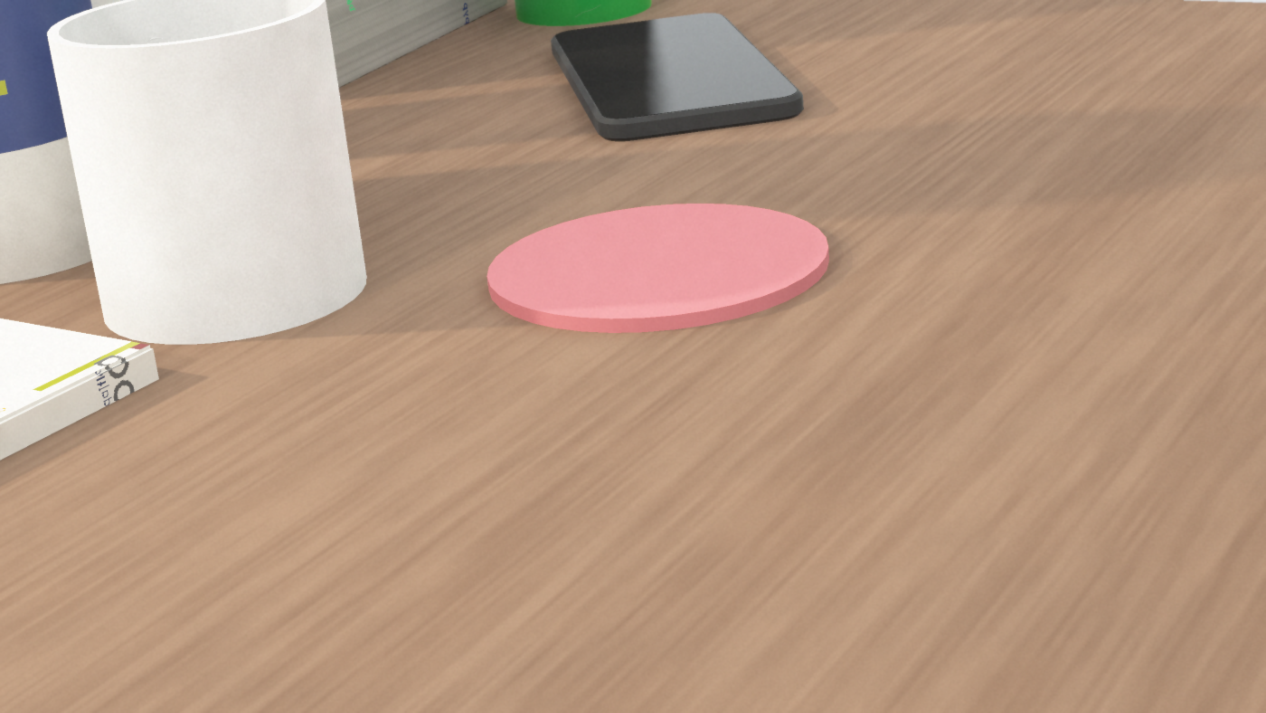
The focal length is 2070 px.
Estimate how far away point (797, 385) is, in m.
0.500
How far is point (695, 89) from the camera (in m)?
0.741
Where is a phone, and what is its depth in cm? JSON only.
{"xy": [672, 77], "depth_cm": 76.0}
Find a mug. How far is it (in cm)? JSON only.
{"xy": [210, 166], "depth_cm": 54.8}
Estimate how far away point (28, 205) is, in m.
0.626
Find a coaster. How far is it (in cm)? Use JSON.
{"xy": [658, 268], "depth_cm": 57.7}
